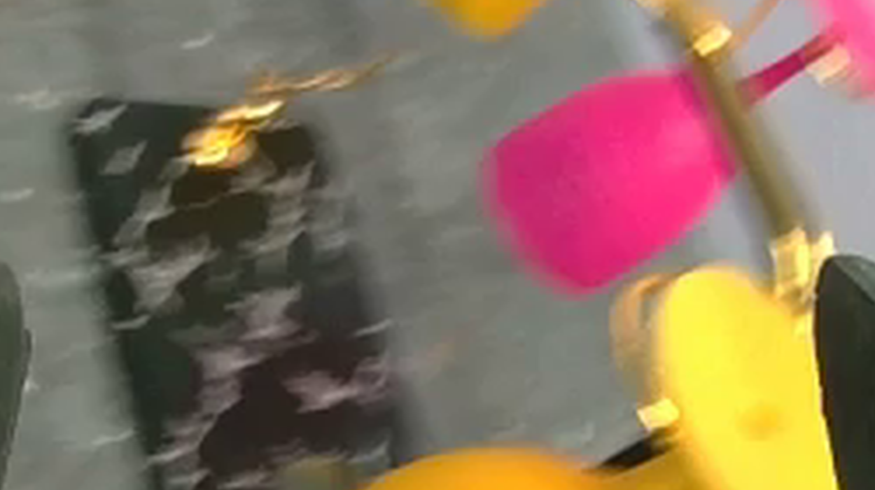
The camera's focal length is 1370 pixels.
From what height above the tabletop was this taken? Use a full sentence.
The camera is 48.2 cm above the tabletop.
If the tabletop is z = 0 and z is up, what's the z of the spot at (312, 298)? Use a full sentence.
The spot at (312, 298) is 1.8 cm above the tabletop.
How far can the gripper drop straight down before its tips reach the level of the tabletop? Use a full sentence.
The tool tip's height over the tabletop is 38.0 cm.
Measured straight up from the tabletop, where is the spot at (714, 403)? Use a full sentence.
The spot at (714, 403) is 30.1 cm above the tabletop.
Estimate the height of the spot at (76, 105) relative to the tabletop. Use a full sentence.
Measured up from the tabletop, the spot at (76, 105) is at 0.0 cm.
